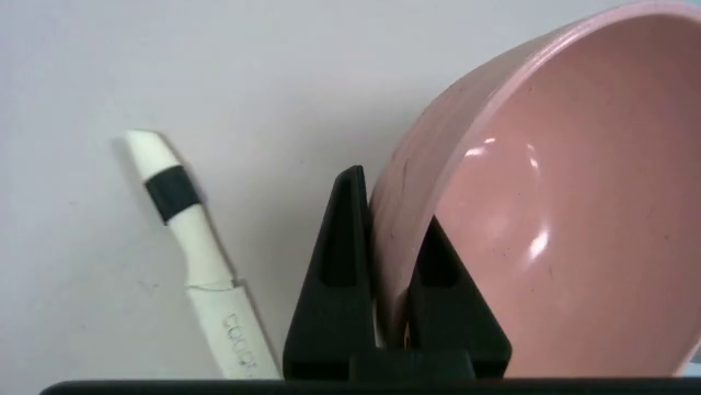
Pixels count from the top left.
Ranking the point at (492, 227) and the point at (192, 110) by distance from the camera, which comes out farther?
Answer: the point at (192, 110)
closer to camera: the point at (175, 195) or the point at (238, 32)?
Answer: the point at (175, 195)
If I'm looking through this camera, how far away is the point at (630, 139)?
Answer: 13.7 cm
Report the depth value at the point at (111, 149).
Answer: 21.9 cm
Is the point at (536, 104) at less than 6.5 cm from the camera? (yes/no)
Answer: no
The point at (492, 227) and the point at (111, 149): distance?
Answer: 22.4 cm
